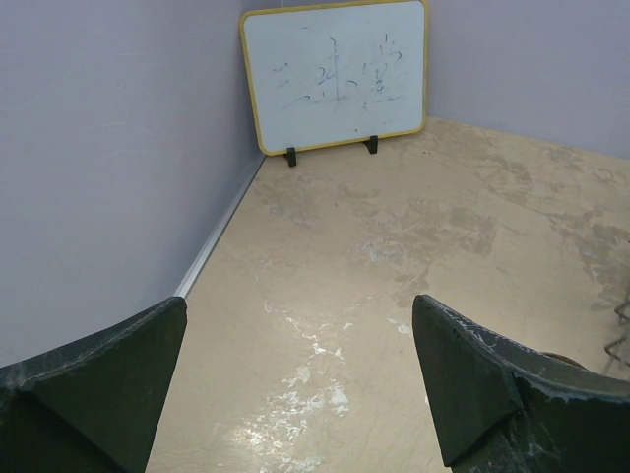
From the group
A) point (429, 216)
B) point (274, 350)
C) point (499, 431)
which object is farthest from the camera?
point (429, 216)

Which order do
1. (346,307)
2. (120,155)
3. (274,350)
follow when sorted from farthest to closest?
(346,307) → (274,350) → (120,155)

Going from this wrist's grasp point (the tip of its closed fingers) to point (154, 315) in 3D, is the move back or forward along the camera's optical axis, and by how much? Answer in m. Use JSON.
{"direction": "back", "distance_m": 0.027}

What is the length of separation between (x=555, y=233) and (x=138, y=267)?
1.970 ft

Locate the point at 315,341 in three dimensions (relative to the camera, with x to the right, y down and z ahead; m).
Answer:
(-0.006, 0.128, 0.485)

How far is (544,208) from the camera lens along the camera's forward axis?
61.5 cm

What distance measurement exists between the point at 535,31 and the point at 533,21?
16 millimetres

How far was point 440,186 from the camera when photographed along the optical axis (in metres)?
0.64

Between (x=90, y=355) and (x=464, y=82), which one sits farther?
(x=464, y=82)

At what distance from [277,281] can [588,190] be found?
21.33 inches

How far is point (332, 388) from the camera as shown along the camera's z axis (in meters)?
0.45

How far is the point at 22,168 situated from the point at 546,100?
2.451 ft

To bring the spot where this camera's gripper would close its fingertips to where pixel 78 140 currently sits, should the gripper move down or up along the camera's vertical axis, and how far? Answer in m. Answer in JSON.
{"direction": "up", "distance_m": 0.115}

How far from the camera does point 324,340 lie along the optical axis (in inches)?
19.15

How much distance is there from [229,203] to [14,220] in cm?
34.3

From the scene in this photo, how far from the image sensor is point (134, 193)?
429 mm

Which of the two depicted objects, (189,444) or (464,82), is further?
(464,82)

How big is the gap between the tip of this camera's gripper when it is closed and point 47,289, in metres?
0.32

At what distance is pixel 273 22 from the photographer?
1.821 ft

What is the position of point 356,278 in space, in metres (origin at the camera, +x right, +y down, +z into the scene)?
(0.052, 0.054, 0.537)

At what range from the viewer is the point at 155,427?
0.12 m

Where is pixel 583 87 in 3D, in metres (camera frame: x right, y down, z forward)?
(0.434, -0.251, 0.623)

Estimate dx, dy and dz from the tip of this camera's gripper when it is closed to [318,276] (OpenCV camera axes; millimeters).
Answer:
(6, 26, 390)

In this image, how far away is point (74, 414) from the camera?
80 mm

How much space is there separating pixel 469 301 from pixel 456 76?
16.03 inches

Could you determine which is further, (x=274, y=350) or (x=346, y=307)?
(x=346, y=307)

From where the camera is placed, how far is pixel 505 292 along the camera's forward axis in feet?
1.74
